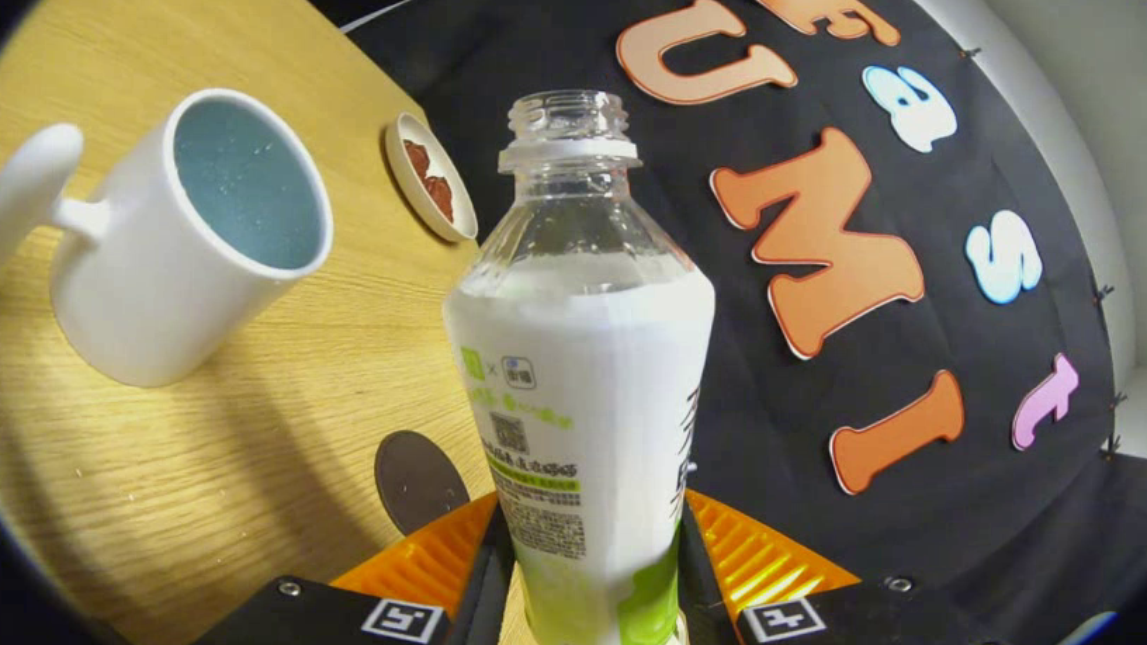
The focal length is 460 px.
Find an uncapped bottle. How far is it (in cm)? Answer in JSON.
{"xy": [582, 385], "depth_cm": 8.1}
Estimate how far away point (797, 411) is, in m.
0.620
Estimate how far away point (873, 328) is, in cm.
62.5
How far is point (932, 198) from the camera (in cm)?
66.0
